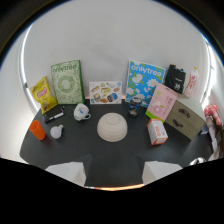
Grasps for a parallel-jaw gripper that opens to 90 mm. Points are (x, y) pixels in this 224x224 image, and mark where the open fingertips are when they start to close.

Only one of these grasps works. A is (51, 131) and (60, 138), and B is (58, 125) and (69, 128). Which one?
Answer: A

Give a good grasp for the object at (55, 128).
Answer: [[49, 135], [64, 133]]

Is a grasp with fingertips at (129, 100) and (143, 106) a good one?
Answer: Yes

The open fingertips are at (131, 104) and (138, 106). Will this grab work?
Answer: No

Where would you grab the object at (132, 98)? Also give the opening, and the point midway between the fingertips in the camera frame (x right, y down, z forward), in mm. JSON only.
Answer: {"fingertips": [[127, 102], [142, 106]], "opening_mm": 82, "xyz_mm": [123, -43, 453]}

